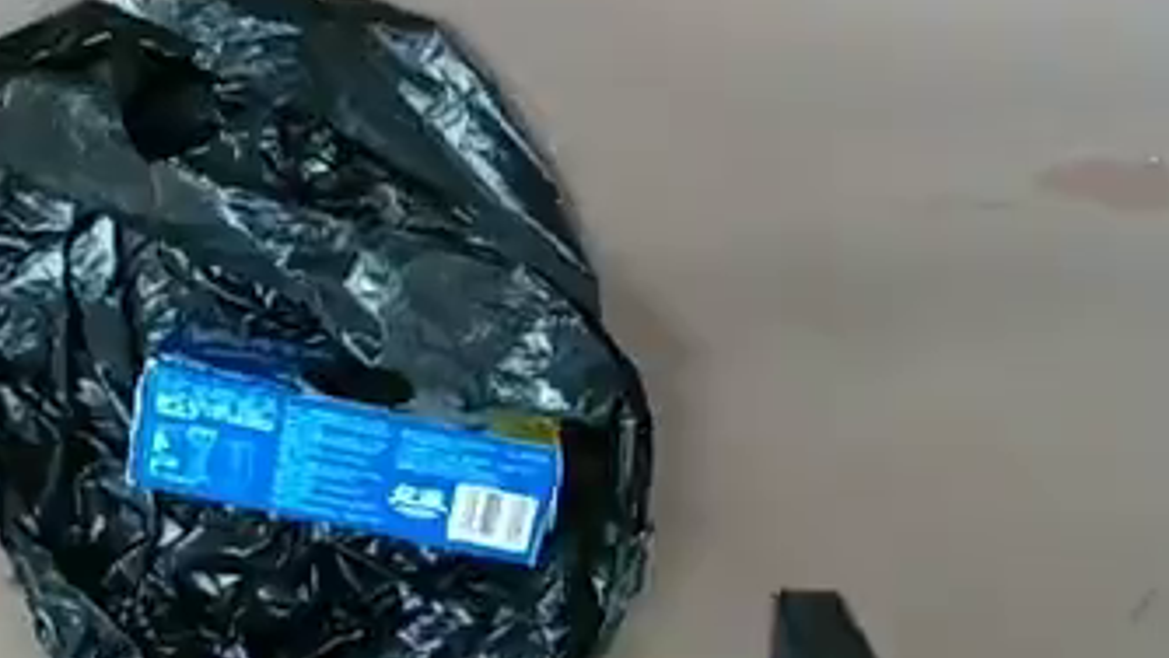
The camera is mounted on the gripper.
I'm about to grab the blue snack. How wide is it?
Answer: About 2 inches.
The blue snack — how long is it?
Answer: About 7 inches.
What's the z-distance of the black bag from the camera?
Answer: About 20 inches.
